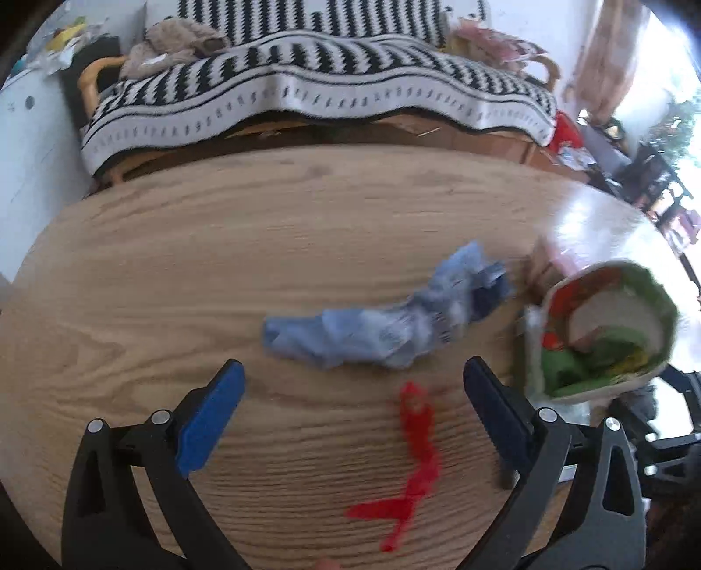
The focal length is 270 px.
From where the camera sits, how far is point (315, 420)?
0.371ft

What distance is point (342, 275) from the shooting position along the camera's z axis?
0.158m

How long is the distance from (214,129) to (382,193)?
604 millimetres

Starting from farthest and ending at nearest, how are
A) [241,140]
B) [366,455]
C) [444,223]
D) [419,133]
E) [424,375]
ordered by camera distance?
[419,133]
[241,140]
[444,223]
[424,375]
[366,455]

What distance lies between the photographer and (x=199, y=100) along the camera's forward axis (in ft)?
1.542

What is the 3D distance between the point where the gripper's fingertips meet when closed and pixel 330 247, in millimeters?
72

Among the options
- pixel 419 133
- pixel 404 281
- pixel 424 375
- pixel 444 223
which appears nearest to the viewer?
pixel 424 375

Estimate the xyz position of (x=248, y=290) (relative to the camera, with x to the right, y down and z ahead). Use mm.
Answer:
(-60, 3, 148)

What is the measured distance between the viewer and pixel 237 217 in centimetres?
18.0

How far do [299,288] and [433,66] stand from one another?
0.781m

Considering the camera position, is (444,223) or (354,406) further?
(444,223)

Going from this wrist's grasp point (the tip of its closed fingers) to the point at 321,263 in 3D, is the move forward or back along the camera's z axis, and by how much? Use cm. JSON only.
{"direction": "forward", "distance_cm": 3.1}

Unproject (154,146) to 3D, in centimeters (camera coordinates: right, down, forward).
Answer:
(-53.5, -37.4, 50.9)

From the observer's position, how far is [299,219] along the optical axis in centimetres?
18.2

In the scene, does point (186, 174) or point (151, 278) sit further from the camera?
point (186, 174)

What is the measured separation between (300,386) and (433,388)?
0.217ft

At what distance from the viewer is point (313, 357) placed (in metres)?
0.125

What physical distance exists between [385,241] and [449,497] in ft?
0.513

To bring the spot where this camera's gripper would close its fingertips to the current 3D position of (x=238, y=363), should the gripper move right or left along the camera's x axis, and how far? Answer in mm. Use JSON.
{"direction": "left", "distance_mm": 49}

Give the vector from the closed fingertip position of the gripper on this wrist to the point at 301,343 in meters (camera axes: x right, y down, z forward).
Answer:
(-0.024, -0.007, -0.007)

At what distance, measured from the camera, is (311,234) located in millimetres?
174

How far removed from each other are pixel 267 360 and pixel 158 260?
11.2cm

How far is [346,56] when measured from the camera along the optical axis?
0.513 metres

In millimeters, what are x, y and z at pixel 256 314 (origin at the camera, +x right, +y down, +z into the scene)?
(-52, 16, 141)

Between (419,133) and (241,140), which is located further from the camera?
(419,133)

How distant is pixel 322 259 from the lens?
0.536ft

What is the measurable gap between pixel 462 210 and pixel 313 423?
18.7 cm
